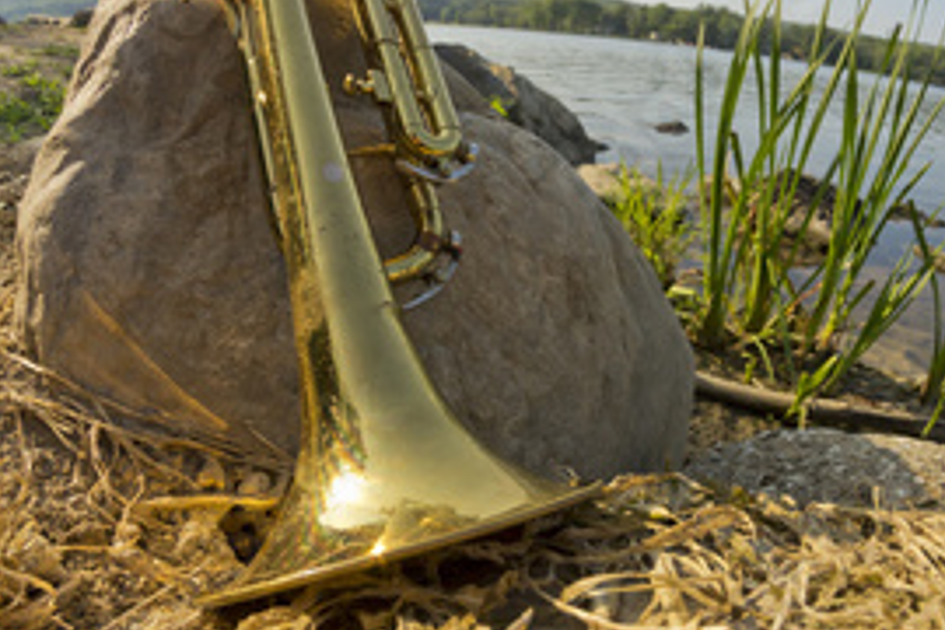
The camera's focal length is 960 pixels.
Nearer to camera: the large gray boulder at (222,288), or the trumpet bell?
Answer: The trumpet bell
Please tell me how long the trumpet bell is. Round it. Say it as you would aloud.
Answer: Thirteen centimetres
